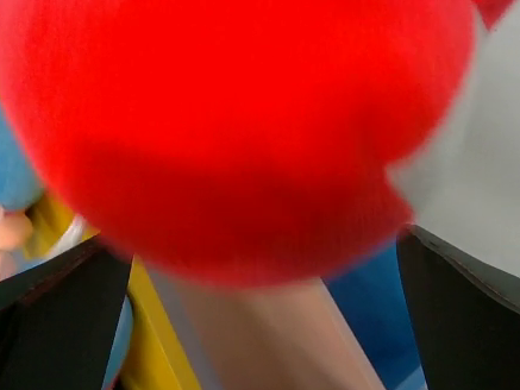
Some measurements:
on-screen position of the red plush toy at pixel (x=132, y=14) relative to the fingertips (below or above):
above
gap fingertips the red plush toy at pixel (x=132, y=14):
8.2 cm
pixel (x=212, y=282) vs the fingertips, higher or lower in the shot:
lower
